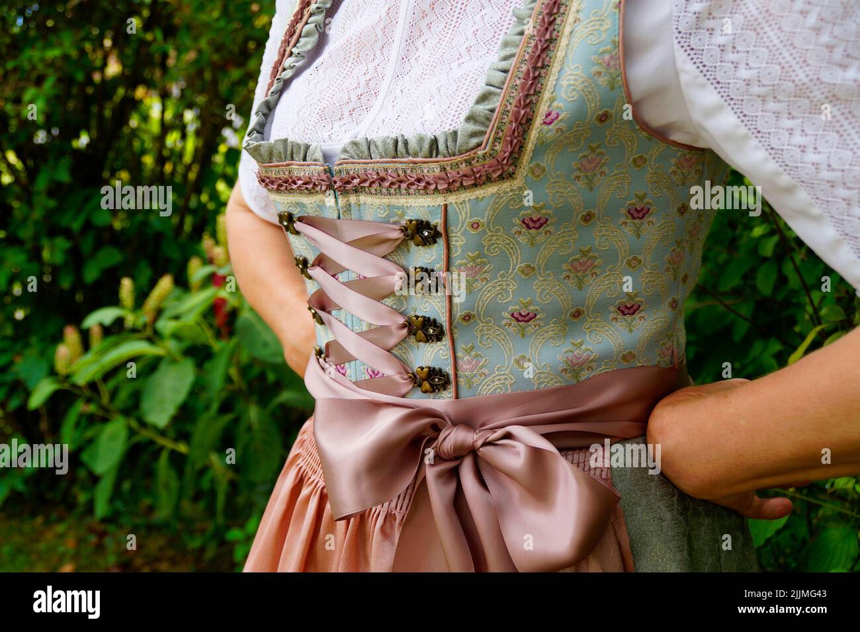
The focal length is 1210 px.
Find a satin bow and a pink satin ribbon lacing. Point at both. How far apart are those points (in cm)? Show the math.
Satin bow: at (481, 467), depth ≈ 81.9 cm
Pink satin ribbon lacing: at (360, 296), depth ≈ 84.5 cm
Difference across the image ≈ 14.4 cm
Depth difference = 84.5 − 81.9 = 2.6 cm
Straight-line distance = √(difference across the image² + depth difference²) = √(14.4² + 2.6²) = 14.6 cm
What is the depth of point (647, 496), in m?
0.803
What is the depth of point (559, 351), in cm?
79.9
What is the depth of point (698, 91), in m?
0.704
